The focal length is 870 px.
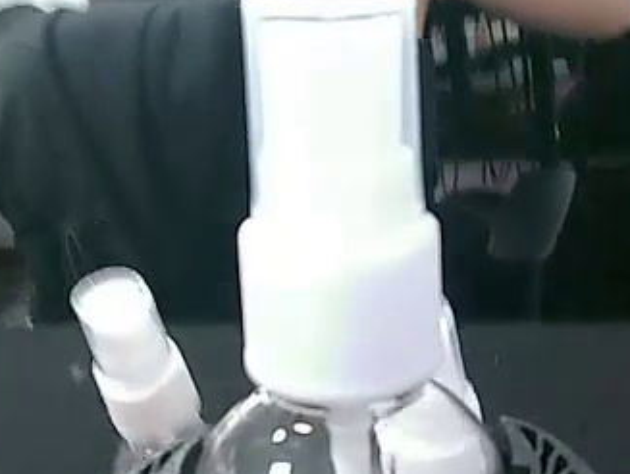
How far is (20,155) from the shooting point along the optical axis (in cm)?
63.6

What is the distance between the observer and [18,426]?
0.415 meters

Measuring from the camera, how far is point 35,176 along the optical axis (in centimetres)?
64.1

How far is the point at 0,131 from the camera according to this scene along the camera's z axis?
63.1 centimetres

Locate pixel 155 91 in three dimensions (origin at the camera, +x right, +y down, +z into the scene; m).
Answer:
(-0.112, -0.102, 0.638)

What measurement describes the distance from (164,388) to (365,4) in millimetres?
145

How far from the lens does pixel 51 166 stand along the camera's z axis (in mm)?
642

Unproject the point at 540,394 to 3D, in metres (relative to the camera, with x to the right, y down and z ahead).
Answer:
(0.096, 0.066, 0.360)

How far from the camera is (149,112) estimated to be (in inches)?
25.22

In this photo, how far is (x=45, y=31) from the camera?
640mm

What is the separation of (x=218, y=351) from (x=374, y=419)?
0.340 meters

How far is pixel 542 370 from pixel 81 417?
0.213m

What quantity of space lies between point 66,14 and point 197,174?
0.466 feet

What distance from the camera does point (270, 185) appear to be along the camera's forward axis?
10.3 cm

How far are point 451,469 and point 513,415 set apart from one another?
253 millimetres

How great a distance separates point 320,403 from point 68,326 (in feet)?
1.368

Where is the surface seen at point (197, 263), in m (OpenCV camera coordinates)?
(-0.091, 0.021, 0.689)

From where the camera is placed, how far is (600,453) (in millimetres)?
319
